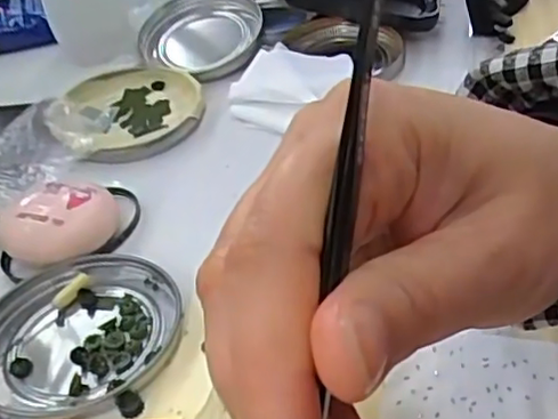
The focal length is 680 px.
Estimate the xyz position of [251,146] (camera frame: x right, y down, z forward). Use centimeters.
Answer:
(-1.2, -3.4, 39.2)

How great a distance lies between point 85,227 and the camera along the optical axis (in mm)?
336

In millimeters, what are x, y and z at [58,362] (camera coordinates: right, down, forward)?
(-104, 77, 374)

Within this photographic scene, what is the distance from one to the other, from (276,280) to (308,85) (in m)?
0.300

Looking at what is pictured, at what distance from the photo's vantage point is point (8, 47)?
19.63 inches

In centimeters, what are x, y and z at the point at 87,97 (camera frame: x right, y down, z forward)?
(-10.7, -6.5, 44.6)

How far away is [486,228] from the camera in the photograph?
141mm

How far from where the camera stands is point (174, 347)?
297 millimetres

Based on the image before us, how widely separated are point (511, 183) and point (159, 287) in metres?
0.208

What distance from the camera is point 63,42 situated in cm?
47.6

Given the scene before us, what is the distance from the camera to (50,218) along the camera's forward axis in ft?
1.092

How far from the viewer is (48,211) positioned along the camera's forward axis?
0.336 m

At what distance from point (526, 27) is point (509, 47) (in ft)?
0.055

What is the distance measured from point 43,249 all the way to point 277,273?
0.770 ft

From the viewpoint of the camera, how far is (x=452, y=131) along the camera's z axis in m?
0.146

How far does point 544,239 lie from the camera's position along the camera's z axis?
0.476 feet

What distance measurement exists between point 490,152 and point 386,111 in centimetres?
2.8
